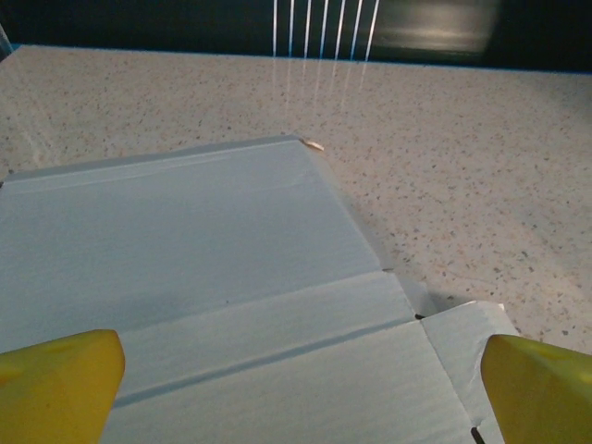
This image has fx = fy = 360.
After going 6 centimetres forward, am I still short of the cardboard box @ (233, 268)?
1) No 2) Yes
2) Yes
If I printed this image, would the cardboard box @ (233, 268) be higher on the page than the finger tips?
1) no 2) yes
2) yes
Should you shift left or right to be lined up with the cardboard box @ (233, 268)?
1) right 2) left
2) left
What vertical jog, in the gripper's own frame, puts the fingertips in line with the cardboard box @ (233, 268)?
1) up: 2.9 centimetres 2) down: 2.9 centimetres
2) down: 2.9 centimetres
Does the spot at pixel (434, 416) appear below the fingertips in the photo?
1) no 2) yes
2) yes
